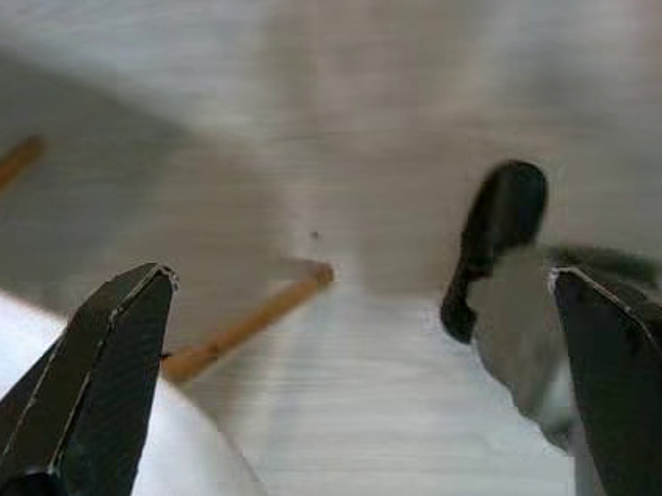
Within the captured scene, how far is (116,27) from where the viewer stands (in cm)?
66.7

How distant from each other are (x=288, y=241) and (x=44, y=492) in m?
0.59

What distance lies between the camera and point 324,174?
25.24 inches

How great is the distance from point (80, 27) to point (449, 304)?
0.49m

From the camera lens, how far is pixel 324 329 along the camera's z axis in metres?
0.67

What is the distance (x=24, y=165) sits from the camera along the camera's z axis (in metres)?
0.70

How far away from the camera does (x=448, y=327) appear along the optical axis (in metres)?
0.64

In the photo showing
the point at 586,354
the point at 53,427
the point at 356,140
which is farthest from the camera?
the point at 356,140

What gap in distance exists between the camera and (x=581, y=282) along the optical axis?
109 millimetres

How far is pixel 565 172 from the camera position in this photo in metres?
0.61

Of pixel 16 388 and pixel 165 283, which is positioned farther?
pixel 165 283

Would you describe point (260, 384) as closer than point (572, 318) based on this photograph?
No

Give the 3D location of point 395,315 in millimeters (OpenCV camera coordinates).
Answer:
(65, 67, 653)

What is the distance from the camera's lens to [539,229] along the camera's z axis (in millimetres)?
622

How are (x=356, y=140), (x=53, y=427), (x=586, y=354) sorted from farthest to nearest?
(x=356, y=140), (x=586, y=354), (x=53, y=427)

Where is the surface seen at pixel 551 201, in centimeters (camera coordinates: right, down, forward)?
(21.2, -4.6, 61.4)

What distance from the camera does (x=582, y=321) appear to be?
10.7cm

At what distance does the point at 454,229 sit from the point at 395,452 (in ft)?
0.79

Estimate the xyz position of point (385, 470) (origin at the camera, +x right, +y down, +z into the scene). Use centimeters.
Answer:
(5.7, 23.1, 68.2)

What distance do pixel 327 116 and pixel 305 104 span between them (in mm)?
26

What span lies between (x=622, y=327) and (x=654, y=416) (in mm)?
14

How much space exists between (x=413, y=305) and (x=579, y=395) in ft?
1.78

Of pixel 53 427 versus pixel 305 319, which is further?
pixel 305 319
